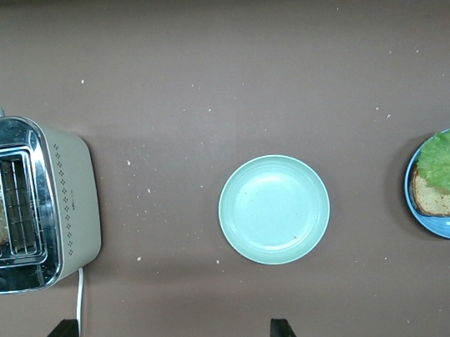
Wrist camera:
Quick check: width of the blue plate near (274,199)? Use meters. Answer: 0.198
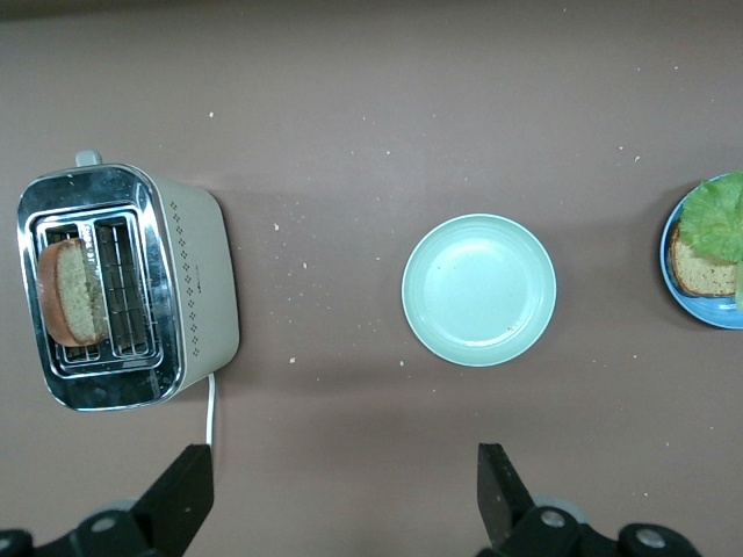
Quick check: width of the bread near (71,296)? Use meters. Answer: 0.055
